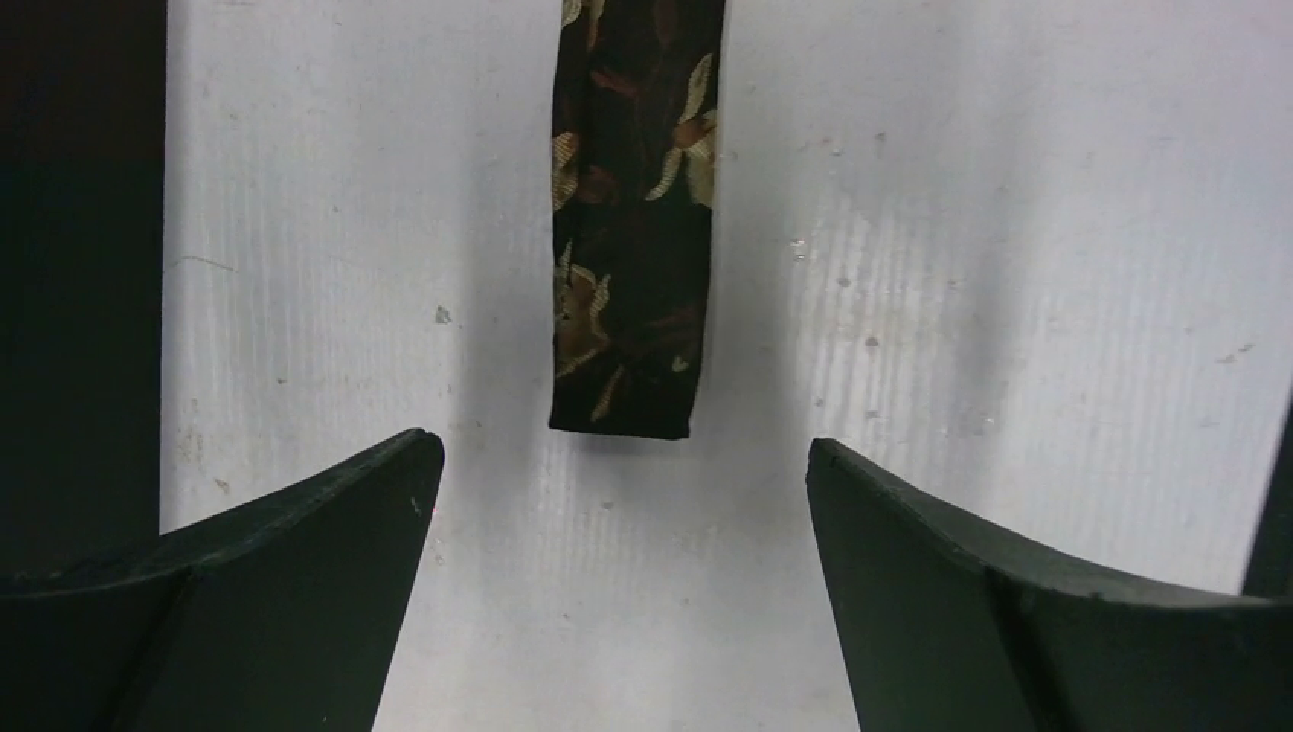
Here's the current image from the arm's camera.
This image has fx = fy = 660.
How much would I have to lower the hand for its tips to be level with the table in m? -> 0.032
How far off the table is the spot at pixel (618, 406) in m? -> 0.020
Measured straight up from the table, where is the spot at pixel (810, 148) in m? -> 0.000
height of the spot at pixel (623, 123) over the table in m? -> 0.017
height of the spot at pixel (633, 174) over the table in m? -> 0.018
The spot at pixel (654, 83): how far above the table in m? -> 0.017
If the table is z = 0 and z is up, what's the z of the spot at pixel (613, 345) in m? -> 0.022
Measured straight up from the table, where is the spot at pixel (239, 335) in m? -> 0.000
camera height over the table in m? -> 0.175
